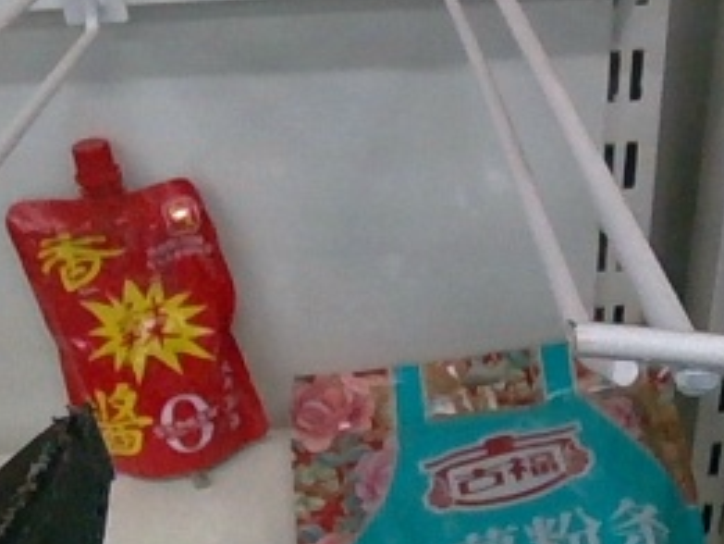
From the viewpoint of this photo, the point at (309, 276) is 563 millimeters away.
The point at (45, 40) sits 486 millimeters from the camera.
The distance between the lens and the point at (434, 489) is 517 millimeters.
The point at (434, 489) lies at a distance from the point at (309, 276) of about 124 millimeters.
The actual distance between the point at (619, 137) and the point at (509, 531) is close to 203 millimeters.
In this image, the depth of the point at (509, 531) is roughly 478 millimeters.
